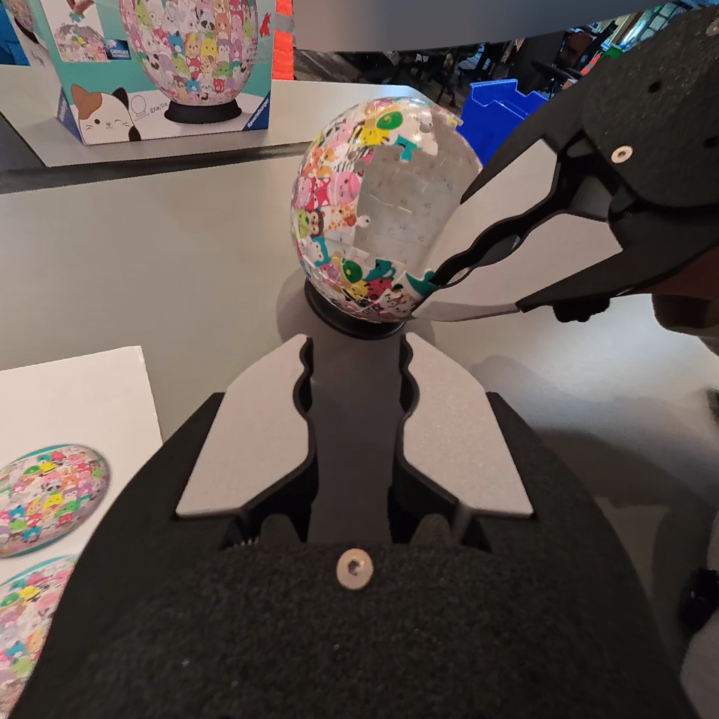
(1) Tell me the distance from the viewpoint to the puzzle ball at pixel (342, 217).
Solution: approx. 14.9 centimetres
(2) Which of point (11, 402) and the puzzle box at pixel (155, 77) is at the front, depth-wise?
Solution: point (11, 402)
(3) Which object, the printed sheet at pixel (77, 389) or the blue bin at pixel (498, 105), has more distance to the camera?
Solution: the blue bin
(4) Compute the depth of point (685, 473) in camera coordinates.
Solution: approx. 26.4 centimetres
(5) I need to know: is point (340, 477) over 20 centimetres from the camera? (yes/no)
Solution: no
(6) Tell me the distance from the viewpoint to point (526, 507).
Solution: approx. 6.2 centimetres
(7) Find the distance between the puzzle box at pixel (155, 77) and point (685, 473).
Solution: approx. 56.7 centimetres
(8) From this vantage point, how far off is point (716, 57)?
Solution: approx. 10.0 centimetres
